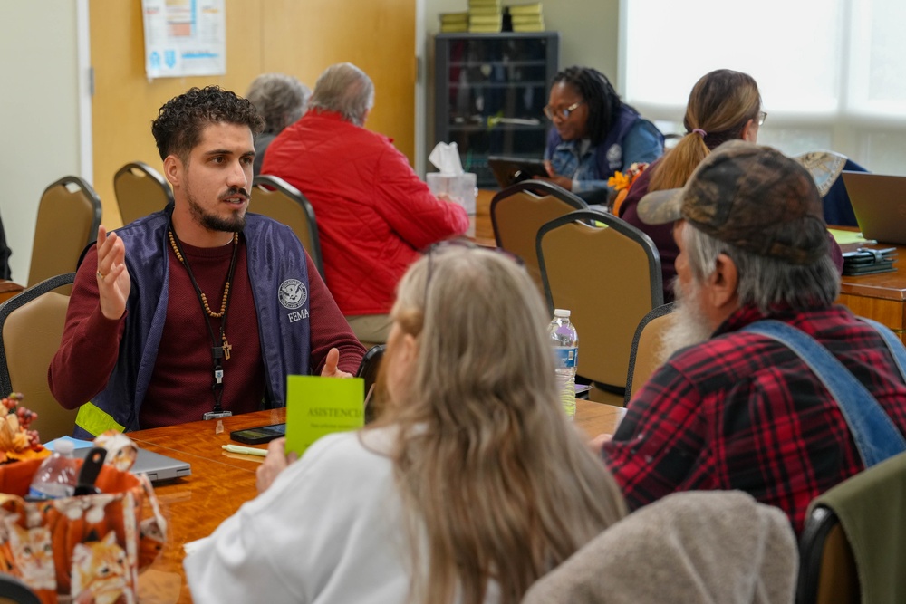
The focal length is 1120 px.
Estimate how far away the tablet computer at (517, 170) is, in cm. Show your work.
Endpoints: (492, 173), (543, 161)
Real size ≈ 23.2 cm
Apparent size = √((543 - 492)² + (173 - 161)²) = 52 px
Depth = focal length · real size / apparent size = 1120 · 23.2 / 52 = 499.7 cm
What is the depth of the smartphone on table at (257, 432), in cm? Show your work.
Endpoints: (230, 438), (285, 429)
Real size ≈ 10.2 cm
Apparent size = √((285 - 230)² + (438 - 429)²) = 56 px
Depth = focal length · real size / apparent size = 1120 · 10.2 / 56 = 204.0 cm
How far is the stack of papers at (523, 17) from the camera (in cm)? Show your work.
Endpoints: (510, 17), (543, 17)
Real size ≈ 22.1 cm
Apparent size = 543 - 510 = 33 px
Depth = focal length · real size / apparent size = 1120 · 22.1 / 33 = 750.1 cm
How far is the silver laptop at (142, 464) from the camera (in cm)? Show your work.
Endpoints: (85, 447), (182, 477)
Real size ≈ 16.5 cm
Apparent size = √((182 - 85)² + (477 - 447)²) = 102 px
Depth = focal length · real size / apparent size = 1120 · 16.5 / 102 = 181.2 cm
